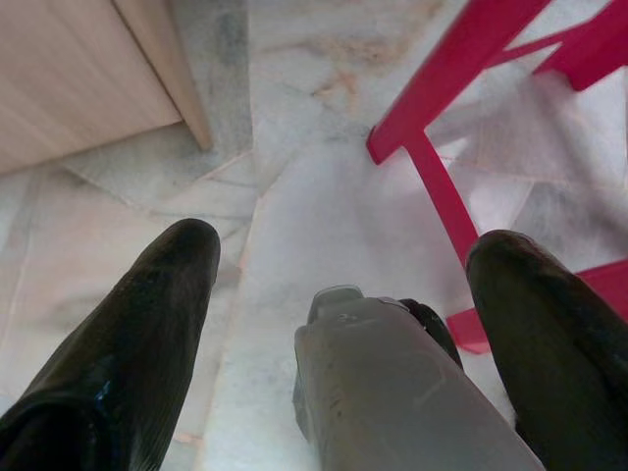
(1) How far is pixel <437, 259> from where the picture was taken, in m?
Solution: 0.554
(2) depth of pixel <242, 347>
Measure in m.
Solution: 0.523
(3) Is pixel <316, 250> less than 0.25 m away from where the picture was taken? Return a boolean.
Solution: false
